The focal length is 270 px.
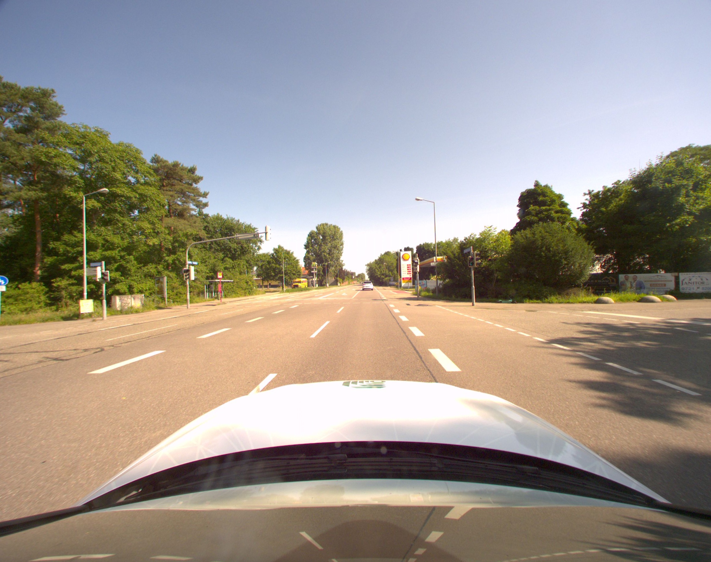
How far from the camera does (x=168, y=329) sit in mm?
9675

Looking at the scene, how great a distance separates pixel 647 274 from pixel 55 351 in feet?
94.4

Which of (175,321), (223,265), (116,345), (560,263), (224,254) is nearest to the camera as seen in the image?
(116,345)

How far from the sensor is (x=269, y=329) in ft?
28.8

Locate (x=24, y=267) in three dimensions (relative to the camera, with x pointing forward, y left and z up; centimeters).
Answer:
(2745, 3464, 119)

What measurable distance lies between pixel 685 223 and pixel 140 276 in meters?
41.6

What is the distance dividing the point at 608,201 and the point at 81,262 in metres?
41.9

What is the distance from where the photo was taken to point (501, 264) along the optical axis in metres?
19.3

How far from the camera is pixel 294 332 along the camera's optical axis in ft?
27.1

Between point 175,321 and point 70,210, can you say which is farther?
point 70,210

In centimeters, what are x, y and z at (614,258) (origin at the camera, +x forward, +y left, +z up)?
(2002, -1913, 158)

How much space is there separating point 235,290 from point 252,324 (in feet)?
104

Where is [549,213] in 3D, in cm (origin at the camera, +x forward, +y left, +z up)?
(2166, -1534, 532)

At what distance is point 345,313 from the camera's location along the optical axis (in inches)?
503

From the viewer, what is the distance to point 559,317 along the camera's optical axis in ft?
32.3

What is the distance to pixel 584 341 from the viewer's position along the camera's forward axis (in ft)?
19.9

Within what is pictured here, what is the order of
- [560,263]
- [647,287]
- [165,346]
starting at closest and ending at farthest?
[165,346]
[560,263]
[647,287]

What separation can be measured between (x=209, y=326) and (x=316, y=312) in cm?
498

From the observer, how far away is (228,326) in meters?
9.61

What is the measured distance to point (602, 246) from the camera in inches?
793

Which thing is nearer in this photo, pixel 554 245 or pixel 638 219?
pixel 554 245

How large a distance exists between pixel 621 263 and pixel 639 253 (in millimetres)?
1733

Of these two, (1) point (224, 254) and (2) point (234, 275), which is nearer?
(2) point (234, 275)
